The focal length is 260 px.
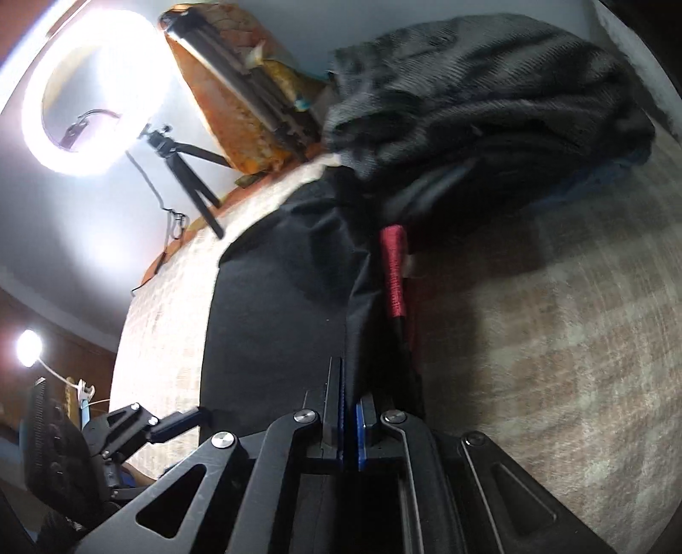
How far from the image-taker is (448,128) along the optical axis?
0.327 ft

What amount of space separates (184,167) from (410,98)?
0.36 m

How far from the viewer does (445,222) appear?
0.14 meters

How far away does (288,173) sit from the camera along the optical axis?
1.117 feet

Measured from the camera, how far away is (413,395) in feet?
0.33

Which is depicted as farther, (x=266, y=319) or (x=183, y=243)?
(x=183, y=243)

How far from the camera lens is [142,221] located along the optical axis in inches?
19.84

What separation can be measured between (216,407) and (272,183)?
0.31 m

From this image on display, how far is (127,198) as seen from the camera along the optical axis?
0.43 meters

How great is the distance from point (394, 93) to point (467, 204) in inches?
2.86

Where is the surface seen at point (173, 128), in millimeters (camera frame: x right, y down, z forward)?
(-260, -251, 279)

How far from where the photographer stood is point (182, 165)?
308mm

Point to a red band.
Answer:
[394,272]

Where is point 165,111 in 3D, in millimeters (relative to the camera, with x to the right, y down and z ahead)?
(-266, -269, 250)

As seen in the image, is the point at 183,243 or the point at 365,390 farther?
the point at 183,243

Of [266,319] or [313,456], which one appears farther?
[266,319]

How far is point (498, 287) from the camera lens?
13.6 centimetres

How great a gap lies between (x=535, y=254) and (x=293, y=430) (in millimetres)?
160
